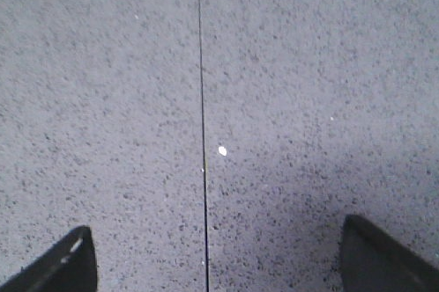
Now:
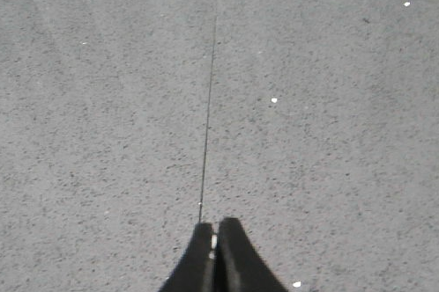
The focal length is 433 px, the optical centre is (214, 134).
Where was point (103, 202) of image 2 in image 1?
[90, 173]
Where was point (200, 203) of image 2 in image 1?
[203, 171]
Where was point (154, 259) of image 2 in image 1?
[158, 240]
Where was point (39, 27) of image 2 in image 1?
out of view
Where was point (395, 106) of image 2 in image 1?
[425, 36]
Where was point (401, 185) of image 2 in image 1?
[429, 140]
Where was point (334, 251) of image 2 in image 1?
hidden
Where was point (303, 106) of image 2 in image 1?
[316, 38]
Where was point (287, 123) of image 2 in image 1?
[298, 62]
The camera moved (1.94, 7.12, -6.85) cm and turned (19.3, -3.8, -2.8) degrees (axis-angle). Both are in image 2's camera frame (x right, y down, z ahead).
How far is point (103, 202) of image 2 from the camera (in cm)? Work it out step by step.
In image 1: (90, 173)
Lens distortion: small
With the camera's turn undone = (90, 173) rotated by (-19.3, 3.8, 2.8) degrees = (105, 322)
Parallax in y = 322 − 202 = 120 px
Pixels from centre = 322 − 134 = 188 px
Depth = (focal length × move down − pixels from centre × move ahead) ÷ parallax = (433 × 7.12 − 188 × (-6.85)) ÷ 120 = (3082.96 − (-1287.8)) ÷ 120 = 4370.76 ÷ 120 = 36.4 cm
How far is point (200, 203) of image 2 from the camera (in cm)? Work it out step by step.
In image 1: (203, 171)
Lens distortion: small
With the camera's turn undone = (203, 171) rotated by (-19.3, 3.8, 2.8) degrees = (227, 329)
Parallax in y = 329 − 203 = 126 px
Pixels from centre = 329 − 134 = 195 px
Depth = (focal length × move down − pixels from centre × move ahead) ÷ parallax = (433 × 7.12 − 195 × (-6.85)) ÷ 126 = (3082.96 − (-1335.75)) ÷ 126 = 4418.71 ÷ 126 = 35.1 cm
